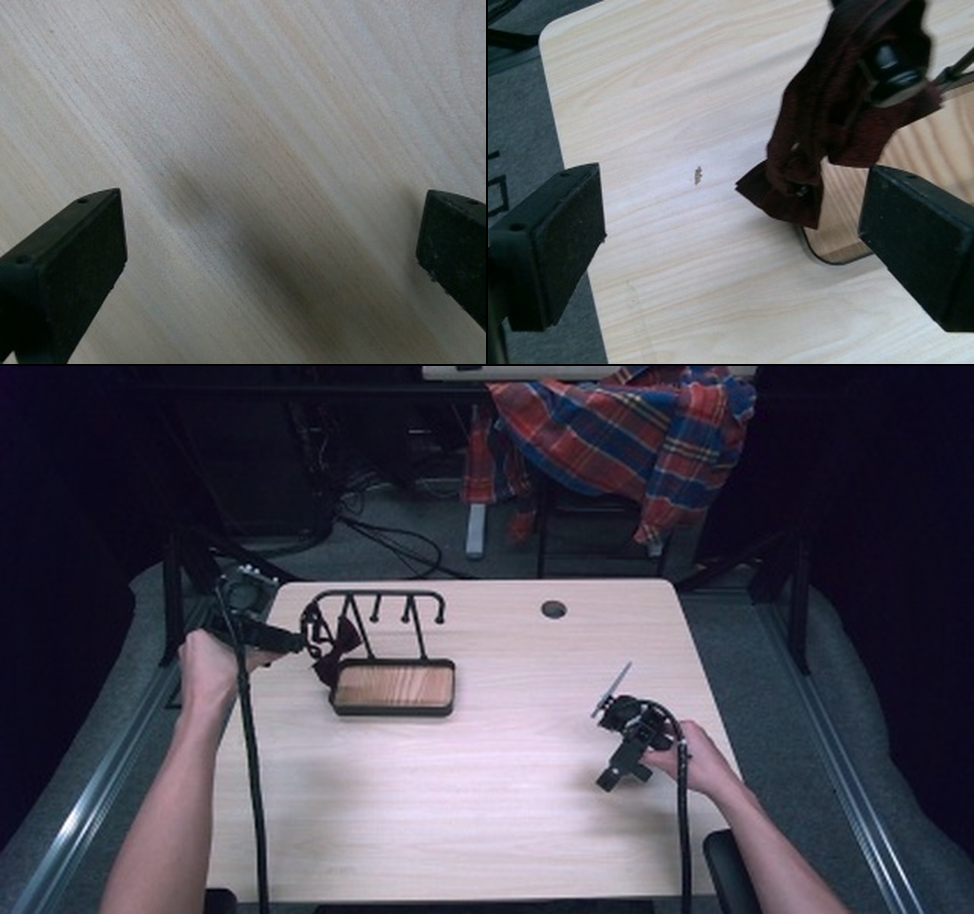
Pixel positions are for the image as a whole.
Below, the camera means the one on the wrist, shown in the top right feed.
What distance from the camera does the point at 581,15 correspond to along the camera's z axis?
32.7 centimetres

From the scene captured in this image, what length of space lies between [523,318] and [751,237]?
0.653 feet

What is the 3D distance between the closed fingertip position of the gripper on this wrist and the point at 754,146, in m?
0.17

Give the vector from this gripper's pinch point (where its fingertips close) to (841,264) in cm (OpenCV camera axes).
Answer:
(7.7, 5.4, 13.2)

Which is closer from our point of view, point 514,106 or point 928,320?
point 928,320

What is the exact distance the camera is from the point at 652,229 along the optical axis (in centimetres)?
26.3

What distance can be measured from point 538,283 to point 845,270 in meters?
0.22

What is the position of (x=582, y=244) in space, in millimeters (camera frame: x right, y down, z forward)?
(-39, 17, 85)

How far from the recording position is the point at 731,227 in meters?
0.26

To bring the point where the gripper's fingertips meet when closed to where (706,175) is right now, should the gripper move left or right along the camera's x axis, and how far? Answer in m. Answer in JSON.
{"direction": "left", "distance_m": 0.024}

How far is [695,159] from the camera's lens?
0.28 m

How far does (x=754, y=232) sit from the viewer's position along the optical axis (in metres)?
0.26

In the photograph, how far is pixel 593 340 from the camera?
31.50 inches

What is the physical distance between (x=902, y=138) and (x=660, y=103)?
0.20 m

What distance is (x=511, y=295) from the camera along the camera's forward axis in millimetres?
65

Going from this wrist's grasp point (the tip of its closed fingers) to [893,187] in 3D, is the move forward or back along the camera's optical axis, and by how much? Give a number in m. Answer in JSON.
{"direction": "back", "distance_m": 0.022}

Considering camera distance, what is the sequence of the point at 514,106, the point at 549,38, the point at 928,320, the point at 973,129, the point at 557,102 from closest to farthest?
the point at 928,320 → the point at 973,129 → the point at 557,102 → the point at 549,38 → the point at 514,106

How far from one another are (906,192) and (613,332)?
0.23 metres

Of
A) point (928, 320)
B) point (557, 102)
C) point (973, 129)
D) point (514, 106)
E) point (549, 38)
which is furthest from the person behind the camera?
point (514, 106)

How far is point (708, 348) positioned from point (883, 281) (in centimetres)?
13.5

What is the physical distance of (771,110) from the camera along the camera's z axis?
0.933 ft

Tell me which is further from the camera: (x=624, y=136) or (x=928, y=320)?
(x=624, y=136)

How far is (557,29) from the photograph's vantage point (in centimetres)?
32.6

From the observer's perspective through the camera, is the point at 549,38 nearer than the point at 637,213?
No

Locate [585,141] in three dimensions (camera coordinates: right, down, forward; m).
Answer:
(-0.132, -0.036, 0.289)

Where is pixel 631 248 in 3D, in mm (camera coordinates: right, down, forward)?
(-80, 53, 260)

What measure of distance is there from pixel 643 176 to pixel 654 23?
0.16 metres
